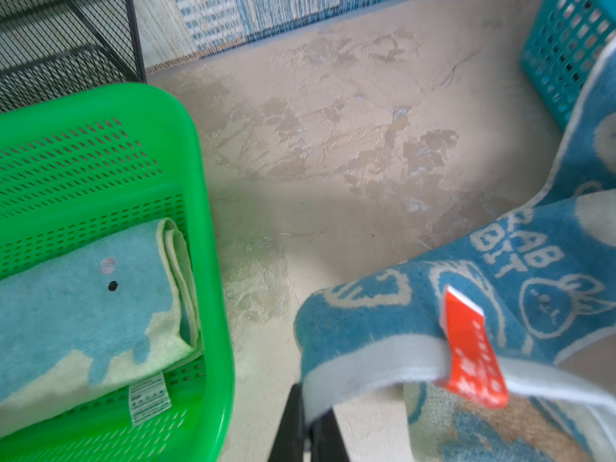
Please tell me the depth of the aqua-and-cream towel near (x=54, y=312) as seen from the camera. (in m) Just the number.
0.232
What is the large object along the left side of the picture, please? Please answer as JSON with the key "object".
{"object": "green plastic basket"}
As seen in the photo, which lies farther from the camera: the spot at (x=420, y=137) or the spot at (x=194, y=306)?
spot at (x=420, y=137)
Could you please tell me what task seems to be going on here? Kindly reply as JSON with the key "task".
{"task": "handling and sorting towels into baskets"}
How far away from the viewer does the spot at (x=250, y=278) sit (m)? Just the number.
0.252
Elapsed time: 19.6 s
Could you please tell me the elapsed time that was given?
19.6 seconds
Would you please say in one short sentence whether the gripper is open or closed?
The gripper appears to be closed on the fabric.
Would you say the spot near (x=554, y=260) sits under 0.1 m away from the camera?
no
